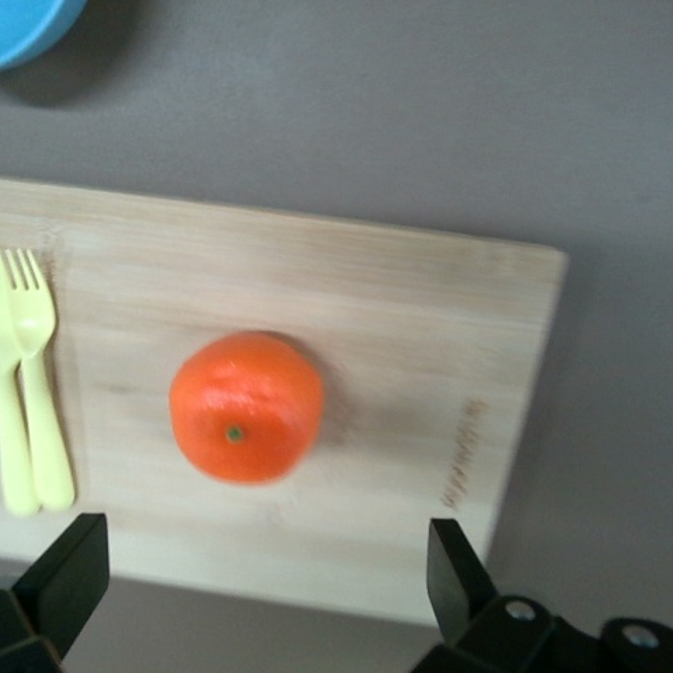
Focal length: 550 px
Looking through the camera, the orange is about 24 cm away.
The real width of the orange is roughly 7 cm.
